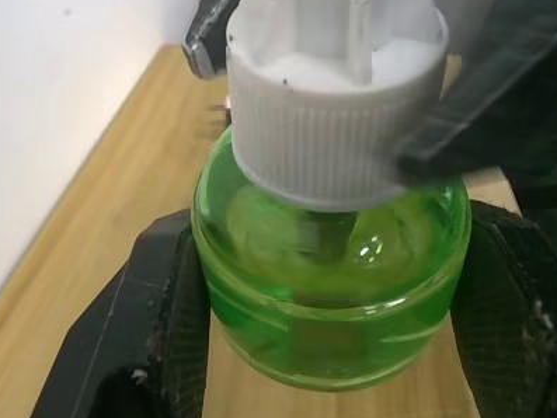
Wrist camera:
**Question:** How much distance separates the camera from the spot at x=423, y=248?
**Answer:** 7.3cm

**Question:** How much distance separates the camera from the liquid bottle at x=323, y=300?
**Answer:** 7.1cm

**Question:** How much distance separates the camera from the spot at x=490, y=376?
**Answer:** 7.5cm

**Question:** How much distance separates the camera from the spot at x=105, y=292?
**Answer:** 7.0cm

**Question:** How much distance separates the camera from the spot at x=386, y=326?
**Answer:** 7.4cm

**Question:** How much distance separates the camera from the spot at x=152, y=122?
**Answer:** 49.0cm

